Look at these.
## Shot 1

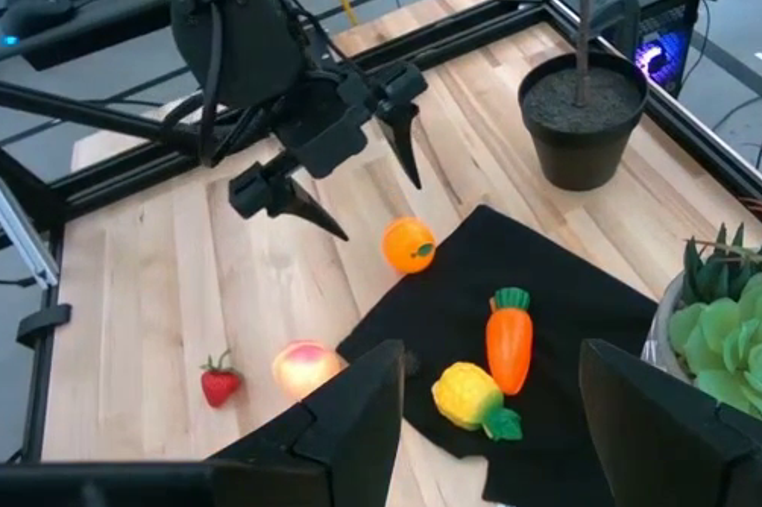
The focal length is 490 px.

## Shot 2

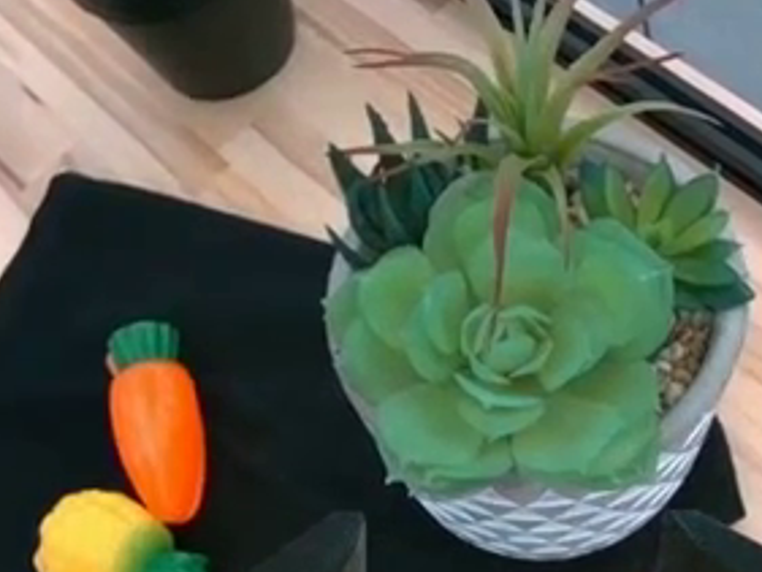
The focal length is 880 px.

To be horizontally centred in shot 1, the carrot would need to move left.
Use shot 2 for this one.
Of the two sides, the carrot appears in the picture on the left.
